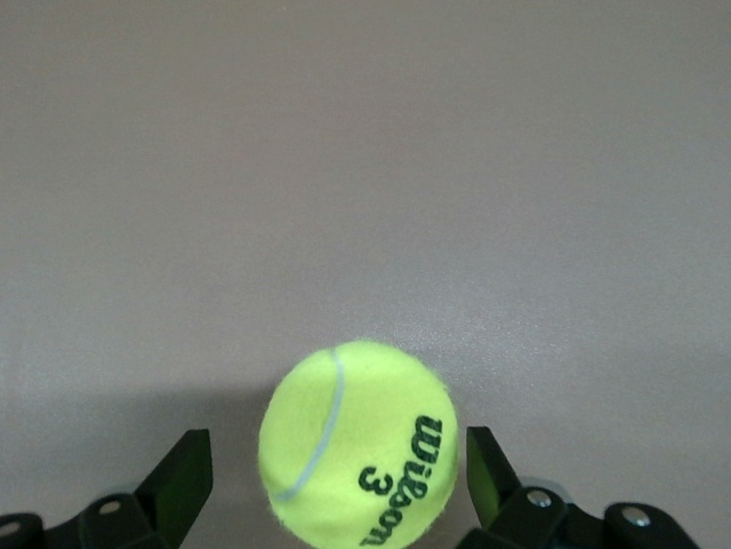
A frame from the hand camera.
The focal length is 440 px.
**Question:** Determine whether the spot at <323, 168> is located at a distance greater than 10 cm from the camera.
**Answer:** yes

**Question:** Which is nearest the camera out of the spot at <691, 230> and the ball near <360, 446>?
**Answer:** the ball near <360, 446>

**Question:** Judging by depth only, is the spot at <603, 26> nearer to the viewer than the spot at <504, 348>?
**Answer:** no

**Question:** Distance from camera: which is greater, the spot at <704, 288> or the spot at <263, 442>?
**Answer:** The spot at <704, 288> is more distant.

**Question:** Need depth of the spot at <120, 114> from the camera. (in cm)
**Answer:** It's about 21.4 cm away.

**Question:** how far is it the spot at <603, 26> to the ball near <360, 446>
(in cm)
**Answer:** I get 24.1 cm.

